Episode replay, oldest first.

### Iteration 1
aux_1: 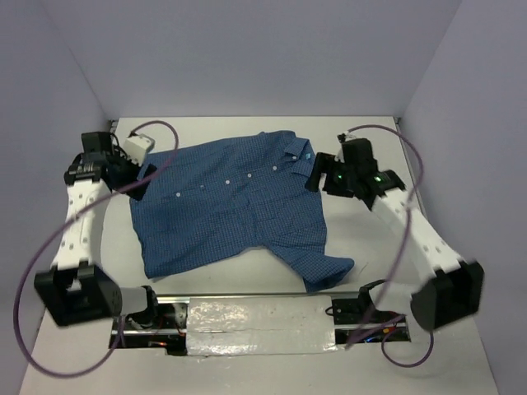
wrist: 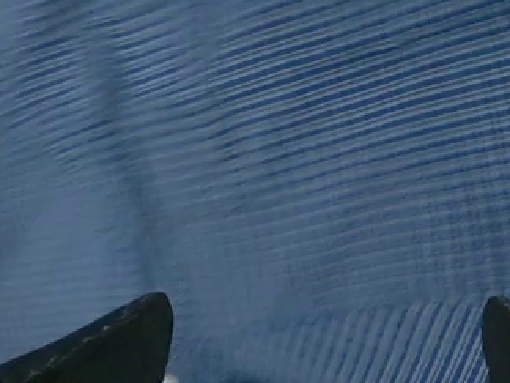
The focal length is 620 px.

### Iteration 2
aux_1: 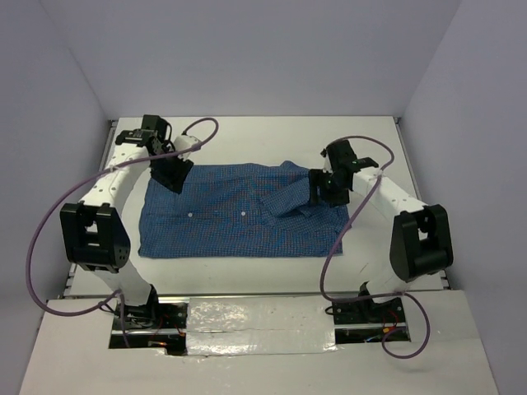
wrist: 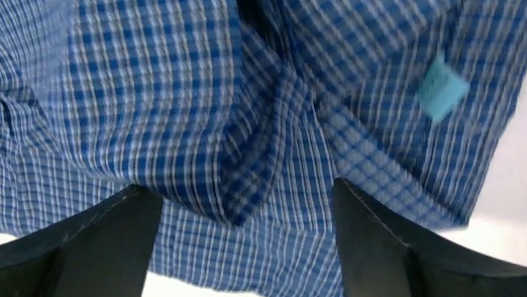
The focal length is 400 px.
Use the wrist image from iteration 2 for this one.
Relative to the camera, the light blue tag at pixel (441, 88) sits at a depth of 7 inches.
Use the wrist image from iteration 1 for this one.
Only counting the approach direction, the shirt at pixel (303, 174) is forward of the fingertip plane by 7 inches.
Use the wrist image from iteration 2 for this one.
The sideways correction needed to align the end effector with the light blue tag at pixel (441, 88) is 3 inches right.
